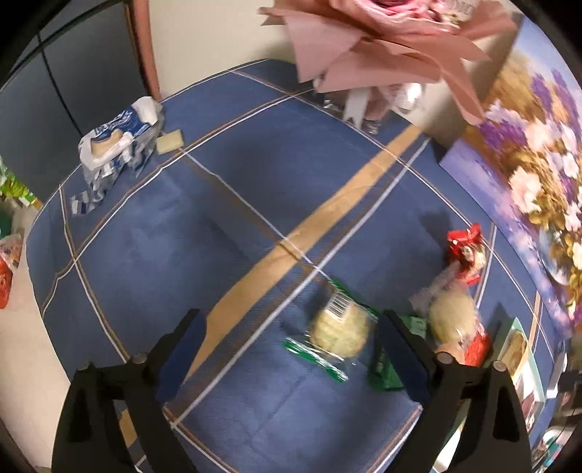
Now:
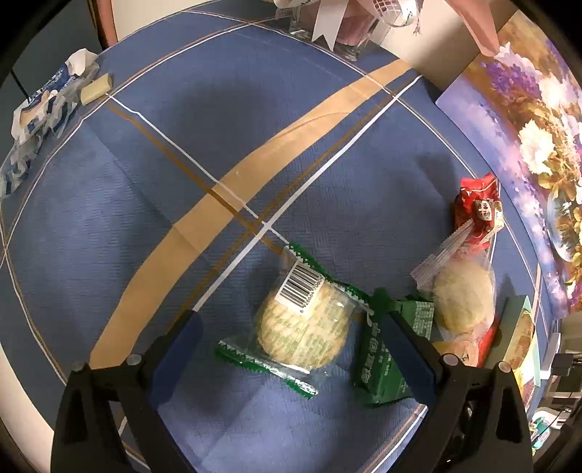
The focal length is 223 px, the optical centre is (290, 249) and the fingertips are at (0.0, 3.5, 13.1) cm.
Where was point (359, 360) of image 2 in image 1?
[375, 357]
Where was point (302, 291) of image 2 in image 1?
[341, 308]
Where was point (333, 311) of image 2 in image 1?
[357, 321]
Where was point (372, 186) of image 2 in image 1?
[387, 241]
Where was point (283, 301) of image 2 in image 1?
[329, 313]
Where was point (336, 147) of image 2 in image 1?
[362, 214]
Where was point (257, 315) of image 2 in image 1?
[313, 321]
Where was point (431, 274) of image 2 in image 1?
[424, 300]
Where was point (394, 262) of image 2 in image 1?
[399, 292]
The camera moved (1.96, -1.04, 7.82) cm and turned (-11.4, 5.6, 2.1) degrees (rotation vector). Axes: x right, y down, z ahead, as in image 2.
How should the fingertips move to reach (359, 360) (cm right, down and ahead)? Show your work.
Match in image 1: (375, 357)
Lens distortion: too large to triangulate
Depth by eye ≈ 12.8 cm
Right of the camera ≈ 4.6 cm
Down from the camera ≈ 7.2 cm
From the fingertips = (right, down, depth) - fingertips = (4.6, 7.2, 12.8) - (0.0, 3.5, 13.1) = (4.6, 3.7, -0.3) cm
Between the fingers? no
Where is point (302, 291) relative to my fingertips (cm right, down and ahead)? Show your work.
Match in image 1: (341, 308)
Lens distortion: too large to triangulate
Depth by eye ≈ 11.3 cm
Right of the camera = (x - centre x) × depth / focal length = (302 - 290) × 11.3 / 223 = 0.6 cm
Down from the camera = (y - centre y) × depth / focal length = (291 - 249) × 11.3 / 223 = 2.1 cm
From the fingertips = (right, down, depth) - fingertips = (0.6, 2.1, 11.3) - (0.0, 3.5, 13.1) = (0.6, -1.4, -1.8) cm
Between the fingers? maybe
